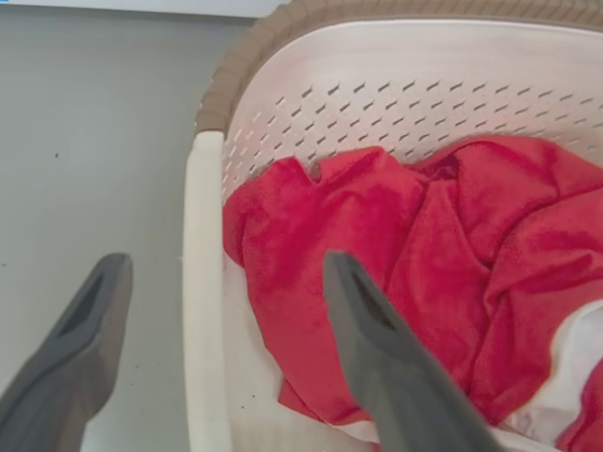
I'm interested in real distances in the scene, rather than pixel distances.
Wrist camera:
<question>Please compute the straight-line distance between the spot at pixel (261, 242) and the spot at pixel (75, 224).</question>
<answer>5.2 in.</answer>
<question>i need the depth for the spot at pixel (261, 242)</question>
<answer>10.1 in.</answer>
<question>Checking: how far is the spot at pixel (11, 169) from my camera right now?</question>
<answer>11.6 in.</answer>
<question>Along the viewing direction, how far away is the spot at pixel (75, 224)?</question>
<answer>11.8 in.</answer>
